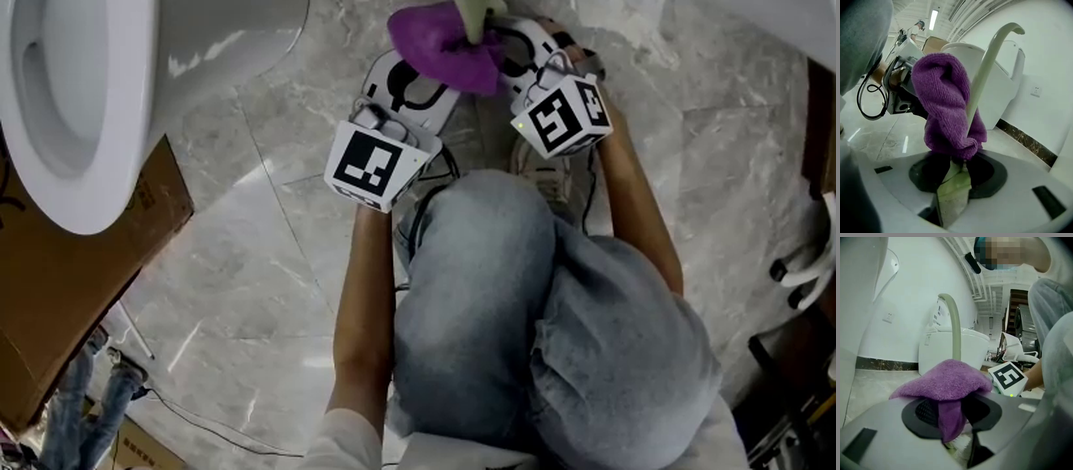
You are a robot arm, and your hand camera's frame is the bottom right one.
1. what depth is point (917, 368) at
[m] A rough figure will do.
0.71 m
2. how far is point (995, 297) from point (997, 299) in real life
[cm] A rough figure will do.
14 cm
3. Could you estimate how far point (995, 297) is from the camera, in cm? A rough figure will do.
197 cm
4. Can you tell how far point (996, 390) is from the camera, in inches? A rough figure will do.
5 in
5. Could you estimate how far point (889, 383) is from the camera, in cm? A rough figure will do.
29 cm
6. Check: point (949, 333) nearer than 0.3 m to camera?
No
